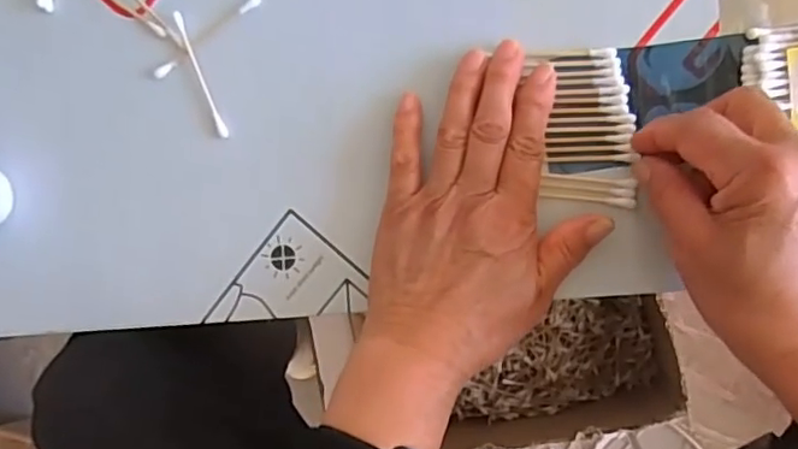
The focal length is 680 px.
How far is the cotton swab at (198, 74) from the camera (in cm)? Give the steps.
Opposite edges: (173, 11), (225, 138)
True size ≈ 7.7 cm
Size in the image = √((225 - 173)² + (138 - 11)²) = 137 px
Depth = focal length · true size / size in the image = 680 · 7.7 / 137 = 38.2 cm
